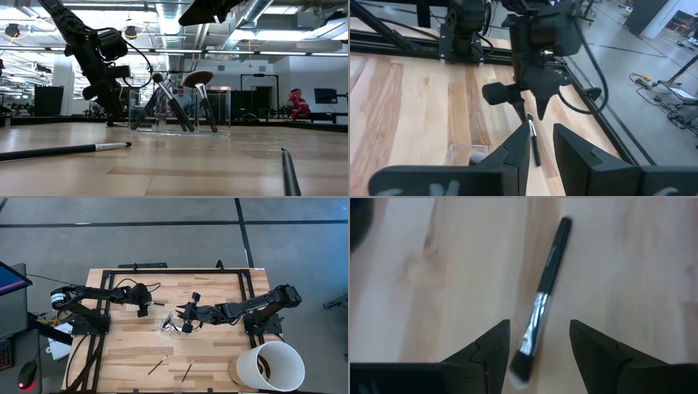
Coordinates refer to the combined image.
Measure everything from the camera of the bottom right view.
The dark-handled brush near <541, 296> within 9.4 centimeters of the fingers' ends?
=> Yes
